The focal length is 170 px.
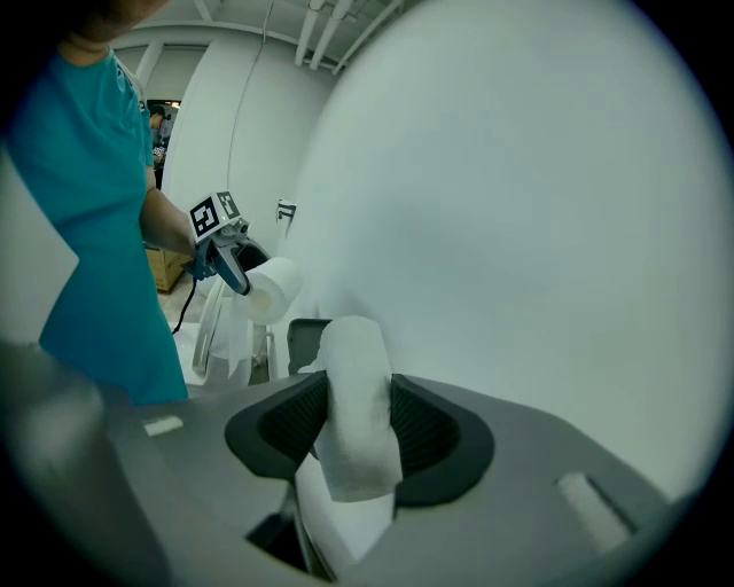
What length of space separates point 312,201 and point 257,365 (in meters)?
1.138

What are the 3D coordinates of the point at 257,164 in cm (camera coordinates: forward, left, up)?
(134.0, 107.6, 125.3)

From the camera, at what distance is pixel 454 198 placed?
142mm

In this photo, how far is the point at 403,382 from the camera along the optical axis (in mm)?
96

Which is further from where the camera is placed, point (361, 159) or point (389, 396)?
point (361, 159)

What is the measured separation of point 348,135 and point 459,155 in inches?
17.68

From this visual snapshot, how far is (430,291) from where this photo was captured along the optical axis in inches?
6.16

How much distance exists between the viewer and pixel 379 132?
0.271 meters

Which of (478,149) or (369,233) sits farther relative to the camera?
(369,233)

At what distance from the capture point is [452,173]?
0.472 feet

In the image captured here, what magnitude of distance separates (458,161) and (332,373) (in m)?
0.222

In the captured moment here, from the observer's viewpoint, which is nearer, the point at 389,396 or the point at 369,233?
the point at 389,396

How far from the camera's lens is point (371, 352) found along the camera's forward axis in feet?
0.389

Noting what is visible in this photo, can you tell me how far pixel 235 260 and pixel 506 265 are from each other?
350 mm

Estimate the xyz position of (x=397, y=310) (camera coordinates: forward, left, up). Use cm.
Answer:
(19.0, -3.6, -2.3)

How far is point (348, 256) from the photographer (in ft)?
0.991

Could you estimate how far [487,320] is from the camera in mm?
111

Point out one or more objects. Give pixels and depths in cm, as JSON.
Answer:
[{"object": "old roll", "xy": [352, 400], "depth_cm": 10.0}]
